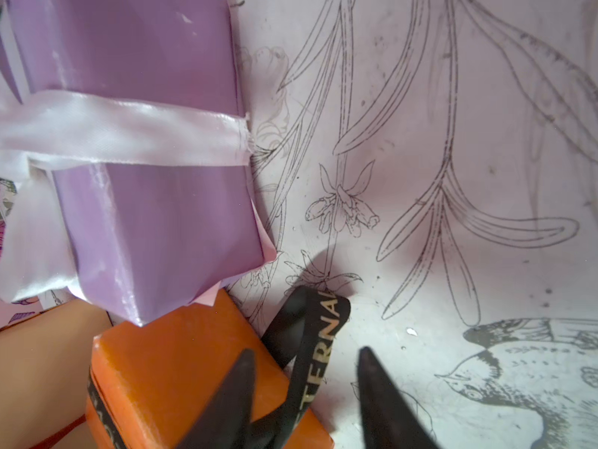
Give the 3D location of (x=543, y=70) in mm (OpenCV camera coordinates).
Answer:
(80, -47, 79)

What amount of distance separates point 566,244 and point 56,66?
7.24 inches

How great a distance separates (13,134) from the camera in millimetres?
88

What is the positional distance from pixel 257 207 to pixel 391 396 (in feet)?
0.387

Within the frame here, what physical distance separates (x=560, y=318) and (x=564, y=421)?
1.61 inches

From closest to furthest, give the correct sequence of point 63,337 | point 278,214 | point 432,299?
1. point 432,299
2. point 278,214
3. point 63,337

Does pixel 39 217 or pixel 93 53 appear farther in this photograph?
pixel 39 217

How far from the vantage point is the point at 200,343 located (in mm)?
162

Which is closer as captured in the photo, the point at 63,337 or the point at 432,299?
the point at 432,299

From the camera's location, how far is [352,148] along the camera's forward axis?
11.9 cm

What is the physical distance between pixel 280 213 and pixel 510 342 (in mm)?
121

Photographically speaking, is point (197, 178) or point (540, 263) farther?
point (197, 178)

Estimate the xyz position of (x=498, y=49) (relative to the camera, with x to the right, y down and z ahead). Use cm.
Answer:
(6.8, -5.6, 8.4)

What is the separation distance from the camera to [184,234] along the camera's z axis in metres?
0.118

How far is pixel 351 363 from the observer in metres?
0.148

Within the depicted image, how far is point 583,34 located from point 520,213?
5.3 cm

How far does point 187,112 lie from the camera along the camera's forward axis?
0.336 feet

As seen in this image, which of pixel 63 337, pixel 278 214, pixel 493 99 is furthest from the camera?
pixel 63 337

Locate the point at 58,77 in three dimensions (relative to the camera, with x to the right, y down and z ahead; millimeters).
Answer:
(-81, -47, 86)

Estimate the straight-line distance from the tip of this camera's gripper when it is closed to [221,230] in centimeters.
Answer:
7.4

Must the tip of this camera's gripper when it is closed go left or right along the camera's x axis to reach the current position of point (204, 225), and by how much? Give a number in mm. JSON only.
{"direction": "left", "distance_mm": 50}

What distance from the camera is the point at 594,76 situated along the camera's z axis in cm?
7.4

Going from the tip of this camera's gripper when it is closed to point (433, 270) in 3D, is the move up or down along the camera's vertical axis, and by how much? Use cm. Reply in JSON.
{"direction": "up", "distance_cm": 3.0}

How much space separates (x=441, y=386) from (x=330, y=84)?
14.5cm

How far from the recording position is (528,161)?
8.6 cm

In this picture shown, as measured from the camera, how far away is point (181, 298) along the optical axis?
0.117 meters

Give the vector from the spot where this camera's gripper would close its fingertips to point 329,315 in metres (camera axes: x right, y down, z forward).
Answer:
(0.012, -0.008, 0.025)
